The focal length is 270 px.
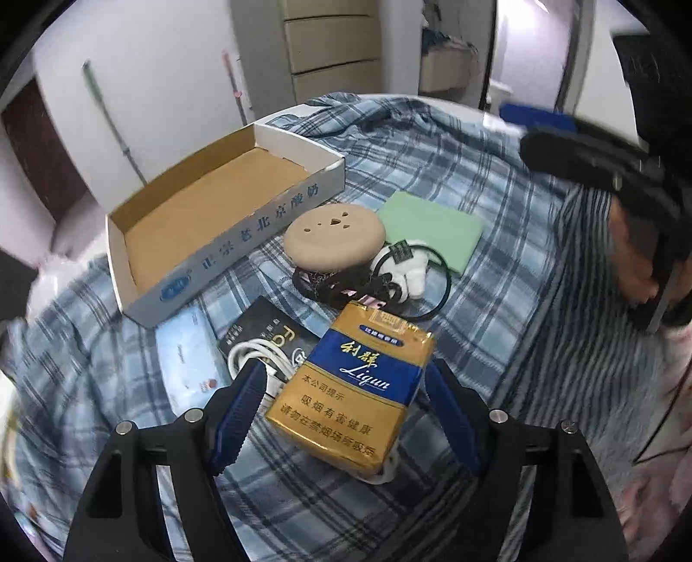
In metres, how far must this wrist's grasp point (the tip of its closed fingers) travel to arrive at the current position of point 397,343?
0.03

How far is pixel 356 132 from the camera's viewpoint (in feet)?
1.07

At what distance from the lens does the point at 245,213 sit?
25.1cm

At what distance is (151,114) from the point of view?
2.492ft

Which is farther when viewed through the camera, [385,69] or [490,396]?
[385,69]

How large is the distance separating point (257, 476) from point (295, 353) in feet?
0.28

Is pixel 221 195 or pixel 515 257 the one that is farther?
pixel 221 195

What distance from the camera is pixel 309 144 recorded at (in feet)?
0.84

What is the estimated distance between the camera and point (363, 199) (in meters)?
0.26

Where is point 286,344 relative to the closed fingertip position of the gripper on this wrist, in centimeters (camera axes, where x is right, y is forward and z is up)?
(-3.5, 2.4, 0.3)

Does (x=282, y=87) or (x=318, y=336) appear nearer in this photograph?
(x=318, y=336)

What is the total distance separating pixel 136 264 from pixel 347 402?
0.27m

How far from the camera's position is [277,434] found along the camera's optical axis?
143mm

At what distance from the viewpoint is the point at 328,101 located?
1.398 feet

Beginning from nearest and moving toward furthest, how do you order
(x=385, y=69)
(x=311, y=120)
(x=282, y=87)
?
(x=311, y=120) → (x=282, y=87) → (x=385, y=69)

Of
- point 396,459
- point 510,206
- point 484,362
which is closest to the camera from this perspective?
point 396,459

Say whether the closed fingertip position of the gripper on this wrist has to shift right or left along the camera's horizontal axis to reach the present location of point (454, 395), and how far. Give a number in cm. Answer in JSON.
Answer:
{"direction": "right", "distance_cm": 3.8}

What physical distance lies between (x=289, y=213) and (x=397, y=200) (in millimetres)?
104

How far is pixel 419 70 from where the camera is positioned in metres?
1.23

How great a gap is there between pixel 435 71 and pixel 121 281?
6.750 feet

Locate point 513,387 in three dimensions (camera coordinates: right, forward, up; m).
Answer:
(0.107, 0.138, -0.061)

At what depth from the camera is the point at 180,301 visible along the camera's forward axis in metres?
0.19

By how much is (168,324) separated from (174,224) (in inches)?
5.91

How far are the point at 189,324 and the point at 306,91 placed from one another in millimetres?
1088

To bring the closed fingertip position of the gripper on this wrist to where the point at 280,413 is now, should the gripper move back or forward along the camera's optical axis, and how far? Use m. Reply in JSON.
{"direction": "back", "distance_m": 0.024}

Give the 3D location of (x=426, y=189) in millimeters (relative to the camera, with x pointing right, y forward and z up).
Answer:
(86, 260, 109)

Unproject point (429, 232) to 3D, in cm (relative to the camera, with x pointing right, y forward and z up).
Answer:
(7.1, 21.5, 5.0)
